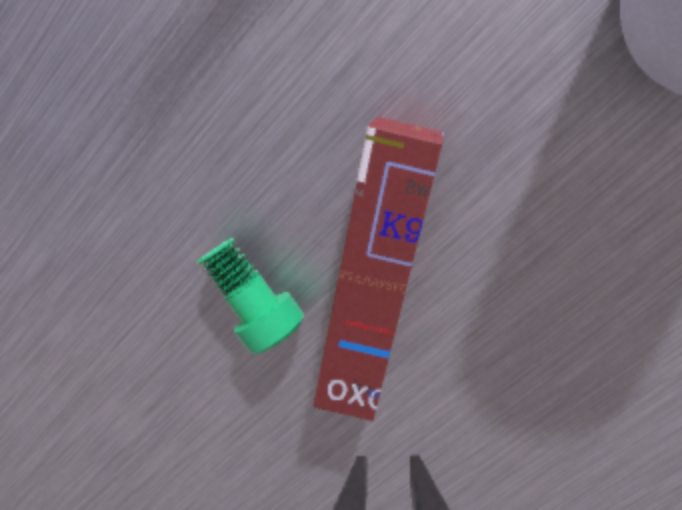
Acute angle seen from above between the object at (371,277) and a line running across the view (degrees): 79
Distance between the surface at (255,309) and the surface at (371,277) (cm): 6.0
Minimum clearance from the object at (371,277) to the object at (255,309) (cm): 1.5
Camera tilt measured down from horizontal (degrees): 69
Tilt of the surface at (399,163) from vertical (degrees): 90
